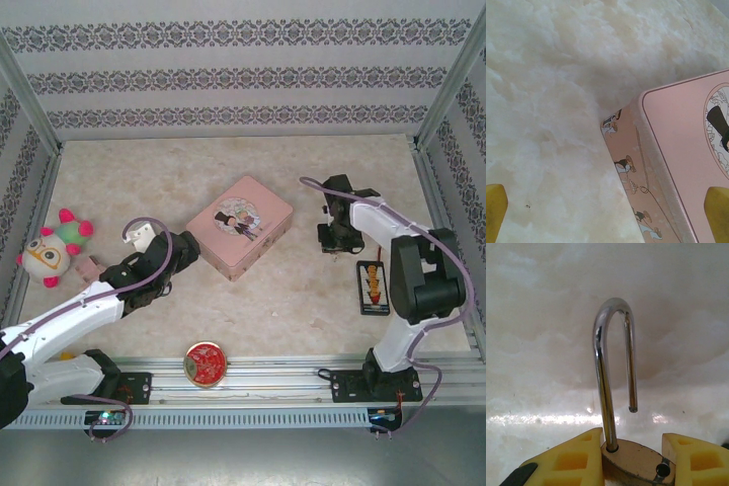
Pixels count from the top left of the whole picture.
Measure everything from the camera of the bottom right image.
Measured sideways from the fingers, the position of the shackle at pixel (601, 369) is 0.4 in to the left.
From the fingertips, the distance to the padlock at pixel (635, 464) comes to 1.1 in.
